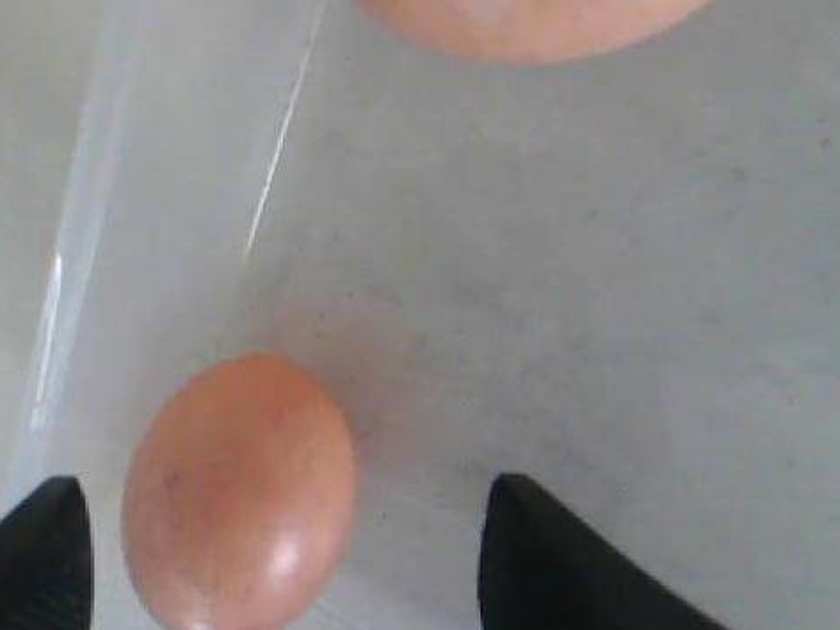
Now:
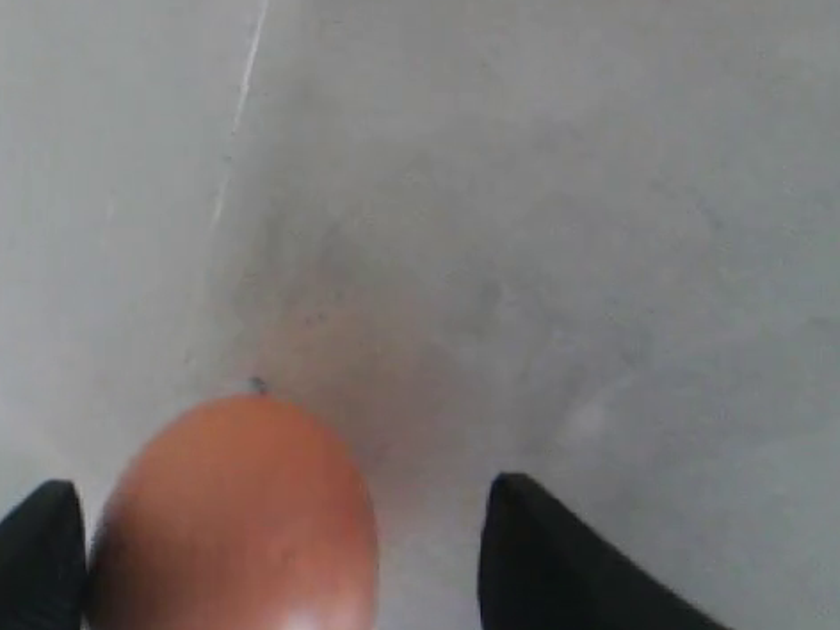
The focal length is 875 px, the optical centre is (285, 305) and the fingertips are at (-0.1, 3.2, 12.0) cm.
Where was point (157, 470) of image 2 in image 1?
[183, 411]
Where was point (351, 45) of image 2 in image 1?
[368, 103]
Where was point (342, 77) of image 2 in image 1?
[360, 126]
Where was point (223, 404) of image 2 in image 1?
[242, 360]
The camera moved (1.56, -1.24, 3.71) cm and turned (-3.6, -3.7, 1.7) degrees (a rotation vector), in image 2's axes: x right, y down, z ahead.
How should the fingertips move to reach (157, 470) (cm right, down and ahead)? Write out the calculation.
In image 1: (183, 411)
Lens distortion: small
With the camera's turn undone = (183, 411) rotated by (3.6, 3.7, -1.7) degrees = (243, 357)
Shift in y = 357 − 470 = -113 px
Pixels from centre = 357 − 305 = 52 px
Depth = (focal length × move down − pixels from centre × move ahead) ÷ shift = (875 × (-1.24) − 52 × 3.71) ÷ (-113) = (-1085 − 192.92) ÷ (-113) = -1277.92 ÷ (-113) = 11.3 cm
Right of the camera = (x − centre x) × depth ÷ focal length = (157 − 285) × 11.3 ÷ 875 = -1.7 cm
Down from the camera = (y − centre y) × depth ÷ focal length = (470 − 305) × 11.3 ÷ 875 = 2.1 cm
From the fingertips = (right, down, depth) − fingertips = (-1.7, 2.1, 11.3) − (-0.1, 3.2, 12.0) = (-1.6, -1.1, -0.7) cm
Between the fingers? maybe
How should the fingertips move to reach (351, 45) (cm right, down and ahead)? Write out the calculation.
In image 1: (368, 103)
Lens distortion: small
With the camera's turn undone = (368, 103) rotated by (3.6, 3.7, -1.7) degrees = (420, 39)
Shift in x = 420 − 351 = 69 px
Pixels from centre = 420 − 285 = 135 px
Depth = (focal length × move right − pixels from centre × move ahead) ÷ shift = (875 × 1.56 − 135 × 3.71) ÷ 69 = (1365 − 500.85) ÷ 69 = 864.15 ÷ 69 = 12.5 cm
Right of the camera = (x − centre x) × depth ÷ focal length = (351 − 285) × 12.5 ÷ 875 = 0.9 cm
Down from the camera = (y − centre y) × depth ÷ focal length = (45 − 305) × 12.5 ÷ 875 = -3.7 cm
From the fingertips = (right, down, depth) − fingertips = (0.9, -3.7, 12.5) − (-0.1, 3.2, 12.0) = (1.0, -6.9, 0.5) cm
Between the fingers? no
